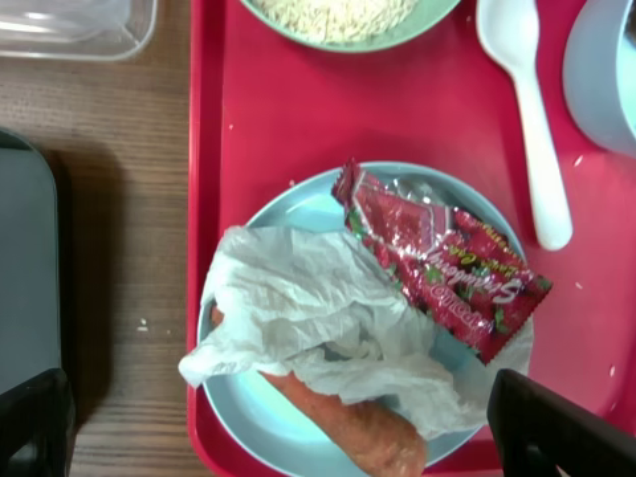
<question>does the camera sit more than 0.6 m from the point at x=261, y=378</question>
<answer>No</answer>
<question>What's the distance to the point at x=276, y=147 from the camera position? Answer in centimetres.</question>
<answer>22.0 cm</answer>
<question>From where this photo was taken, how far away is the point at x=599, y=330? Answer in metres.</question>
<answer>0.289 m</answer>
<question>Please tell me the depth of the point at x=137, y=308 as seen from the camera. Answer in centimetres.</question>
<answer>22.4 cm</answer>
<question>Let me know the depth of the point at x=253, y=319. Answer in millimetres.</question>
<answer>183 mm</answer>
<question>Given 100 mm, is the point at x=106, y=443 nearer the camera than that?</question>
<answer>No</answer>
